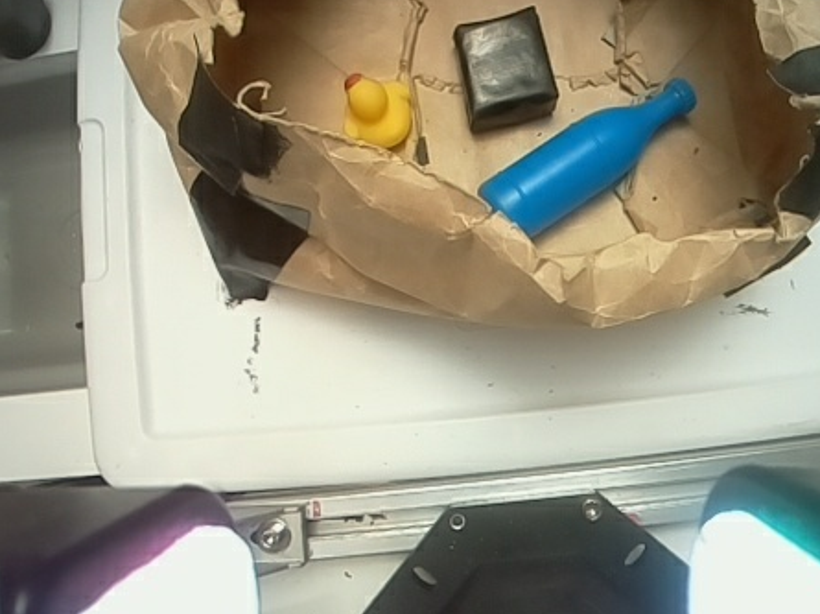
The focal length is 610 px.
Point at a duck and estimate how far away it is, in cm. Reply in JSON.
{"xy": [378, 120], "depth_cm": 28.3}
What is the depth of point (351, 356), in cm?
29.4
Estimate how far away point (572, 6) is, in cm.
30.5
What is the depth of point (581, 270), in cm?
17.4
